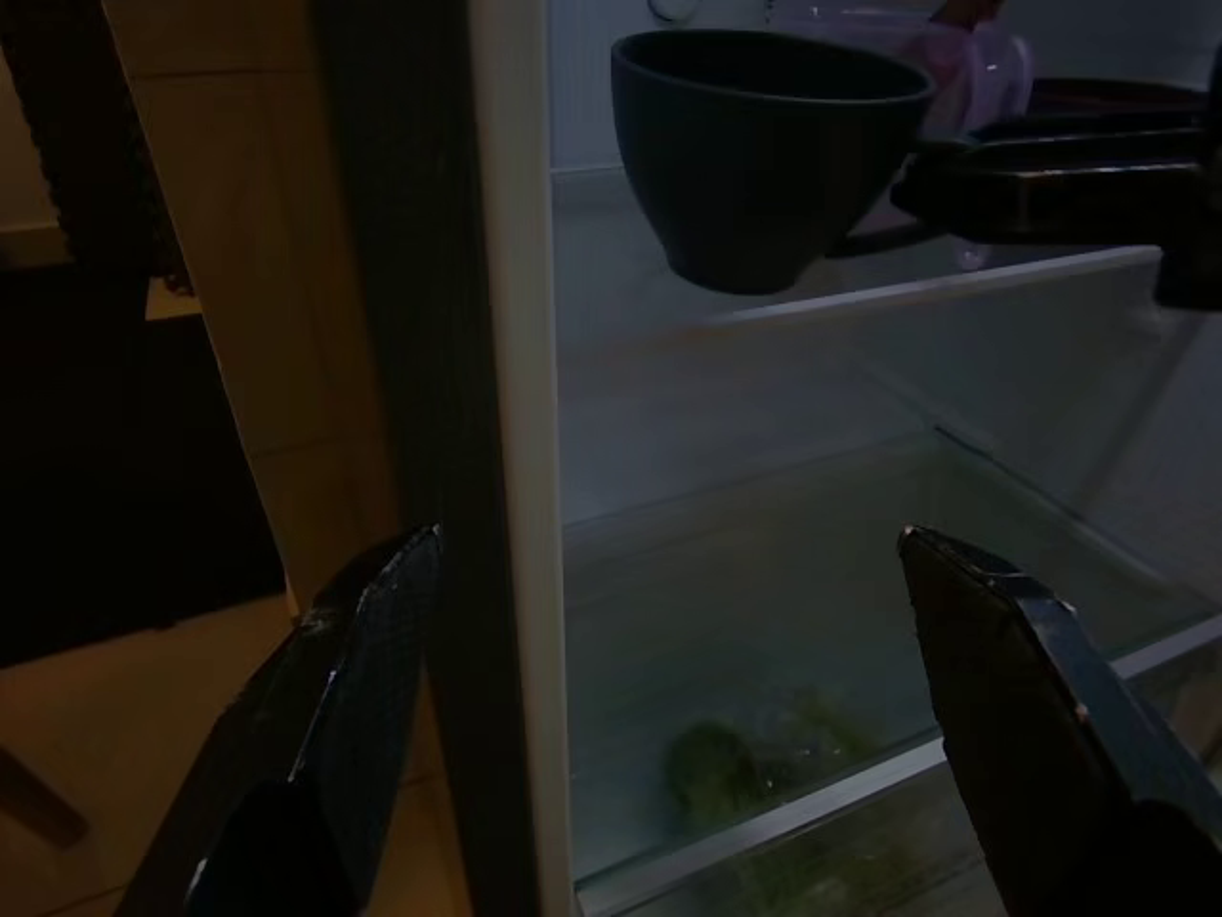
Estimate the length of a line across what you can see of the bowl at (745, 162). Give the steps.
True size ~ 8.6 cm
Edge pixels: (623, 162), (902, 162)
Apparent size = 902 - 623 = 279 px
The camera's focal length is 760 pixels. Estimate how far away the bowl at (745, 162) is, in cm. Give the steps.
Depth = focal length * true size / apparent size = 760 * 8.6 / 279 = 23.4 cm
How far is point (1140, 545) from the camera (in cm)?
49.3
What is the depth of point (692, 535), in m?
0.588
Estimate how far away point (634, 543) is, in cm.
57.3
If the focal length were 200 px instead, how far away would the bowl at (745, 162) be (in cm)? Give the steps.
Depth = focal length * true size / apparent size = 200 * 8.6 / 279 = 6.2 cm
